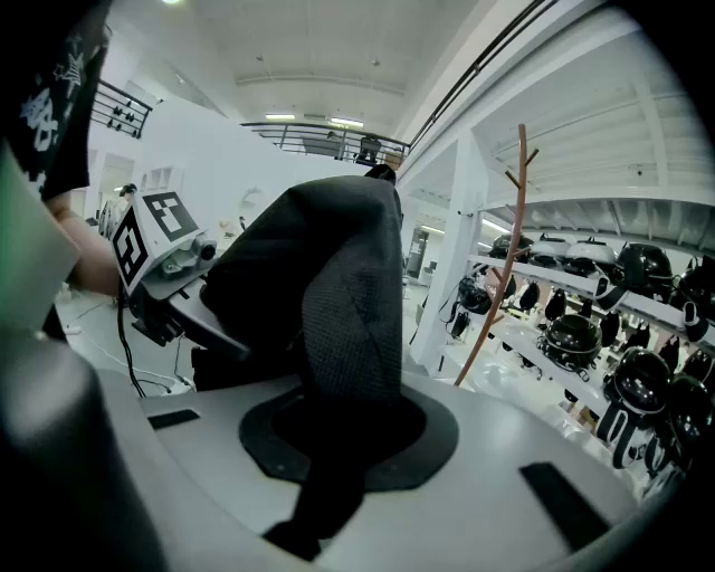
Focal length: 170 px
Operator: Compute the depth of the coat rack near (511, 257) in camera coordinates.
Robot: 0.55 m.
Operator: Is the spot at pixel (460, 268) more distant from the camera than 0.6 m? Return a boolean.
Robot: True
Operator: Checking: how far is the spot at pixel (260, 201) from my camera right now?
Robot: 2.23 m.
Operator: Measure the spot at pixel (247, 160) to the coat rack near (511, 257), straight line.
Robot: 3.07 m.
